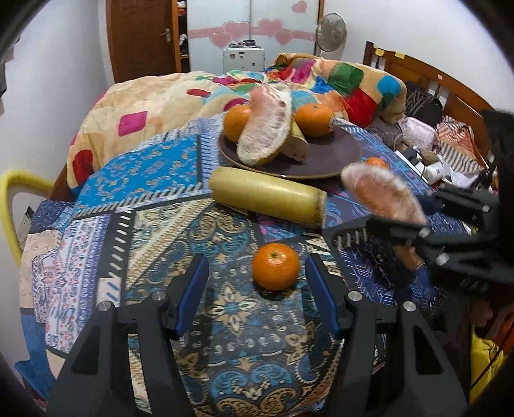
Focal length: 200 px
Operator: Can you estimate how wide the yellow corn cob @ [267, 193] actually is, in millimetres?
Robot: 36 millimetres.
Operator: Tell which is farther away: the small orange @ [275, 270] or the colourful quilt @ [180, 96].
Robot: The colourful quilt.
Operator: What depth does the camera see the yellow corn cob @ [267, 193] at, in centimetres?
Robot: 16.7 centimetres.
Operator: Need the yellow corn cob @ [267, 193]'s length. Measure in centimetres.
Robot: 10.7 centimetres.
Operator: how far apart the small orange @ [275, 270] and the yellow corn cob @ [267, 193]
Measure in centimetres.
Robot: 6.9 centimetres.
